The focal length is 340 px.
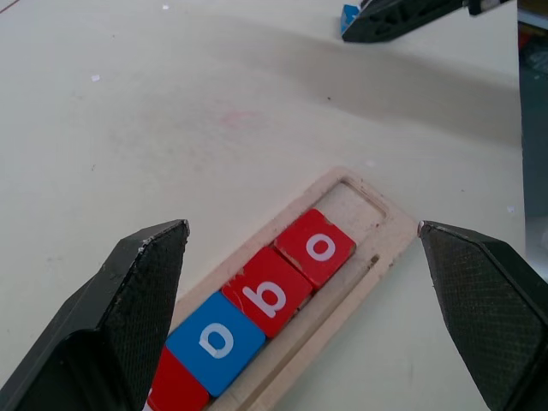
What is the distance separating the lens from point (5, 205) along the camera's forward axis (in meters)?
0.162

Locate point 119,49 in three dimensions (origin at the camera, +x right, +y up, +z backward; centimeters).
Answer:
(-10.4, 10.6, -22.5)

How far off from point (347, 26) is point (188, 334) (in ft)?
0.790

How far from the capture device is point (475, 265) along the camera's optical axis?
0.074 meters

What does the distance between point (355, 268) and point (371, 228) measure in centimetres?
2.7

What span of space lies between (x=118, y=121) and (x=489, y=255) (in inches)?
7.76

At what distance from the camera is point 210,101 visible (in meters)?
0.215

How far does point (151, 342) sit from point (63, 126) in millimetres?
167

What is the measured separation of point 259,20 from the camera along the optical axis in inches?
10.19

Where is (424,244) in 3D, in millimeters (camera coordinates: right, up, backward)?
(44, -11, -99)

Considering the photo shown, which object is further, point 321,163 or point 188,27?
point 188,27

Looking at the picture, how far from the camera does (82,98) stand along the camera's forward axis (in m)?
0.202

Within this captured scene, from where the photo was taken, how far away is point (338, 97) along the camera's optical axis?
230mm

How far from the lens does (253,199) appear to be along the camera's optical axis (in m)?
0.183

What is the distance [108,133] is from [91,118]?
1.5 centimetres

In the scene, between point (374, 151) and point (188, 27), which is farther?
point (188, 27)

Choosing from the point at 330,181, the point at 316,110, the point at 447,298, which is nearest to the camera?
the point at 447,298

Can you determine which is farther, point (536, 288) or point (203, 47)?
point (203, 47)

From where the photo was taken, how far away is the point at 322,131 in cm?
21.3

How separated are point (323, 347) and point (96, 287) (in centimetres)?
11.1

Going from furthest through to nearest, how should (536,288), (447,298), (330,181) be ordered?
(330,181)
(447,298)
(536,288)

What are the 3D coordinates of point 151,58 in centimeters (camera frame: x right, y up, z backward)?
(-8.2, 10.0, -22.6)

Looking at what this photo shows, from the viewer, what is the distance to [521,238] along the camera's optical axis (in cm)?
18.9
